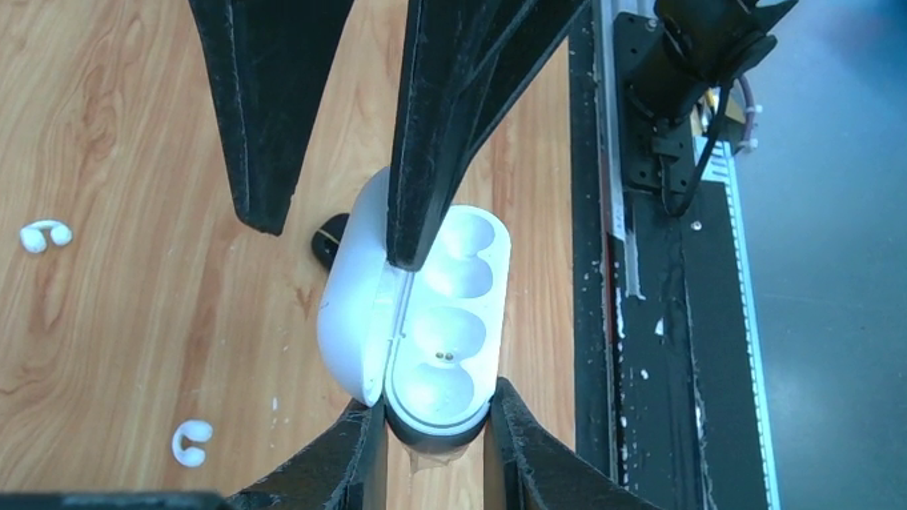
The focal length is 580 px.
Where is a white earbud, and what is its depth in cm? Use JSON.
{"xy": [193, 429], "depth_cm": 35.3}
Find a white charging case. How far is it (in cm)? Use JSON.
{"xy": [409, 325], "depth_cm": 12.7}
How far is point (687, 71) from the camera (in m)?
0.472
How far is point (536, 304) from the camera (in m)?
0.446
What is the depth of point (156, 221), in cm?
39.8
